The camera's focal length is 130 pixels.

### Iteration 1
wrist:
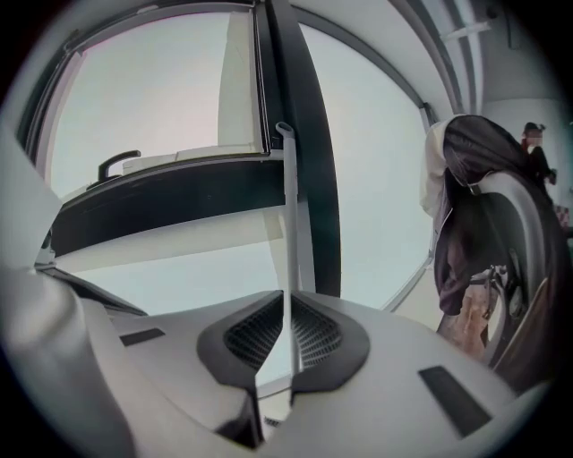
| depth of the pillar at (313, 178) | 232 millimetres |
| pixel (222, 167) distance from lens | 212 millimetres |
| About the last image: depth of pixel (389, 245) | 558 millimetres |

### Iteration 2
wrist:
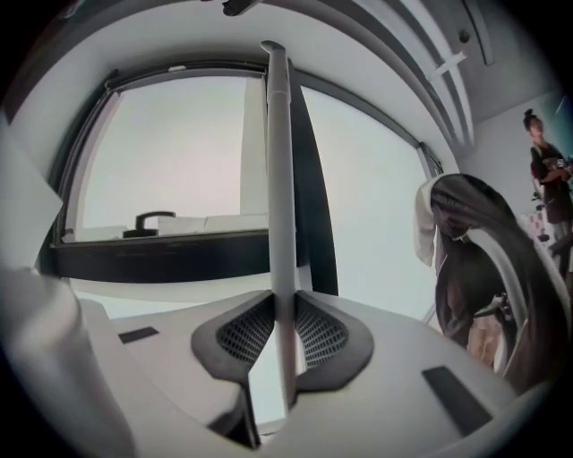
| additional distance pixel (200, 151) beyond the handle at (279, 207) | 245 millimetres |
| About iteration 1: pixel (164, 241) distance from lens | 224 millimetres |
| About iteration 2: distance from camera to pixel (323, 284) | 298 millimetres |
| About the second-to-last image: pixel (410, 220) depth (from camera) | 651 millimetres |
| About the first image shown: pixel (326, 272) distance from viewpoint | 270 millimetres |
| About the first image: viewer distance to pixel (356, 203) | 424 millimetres |
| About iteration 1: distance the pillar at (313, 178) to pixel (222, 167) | 162 millimetres |
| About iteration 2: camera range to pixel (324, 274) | 303 millimetres |
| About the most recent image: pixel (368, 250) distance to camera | 500 millimetres |
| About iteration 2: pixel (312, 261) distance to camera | 298 millimetres |
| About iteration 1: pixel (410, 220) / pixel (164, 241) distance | 1089 millimetres |
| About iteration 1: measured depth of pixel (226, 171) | 216 millimetres |
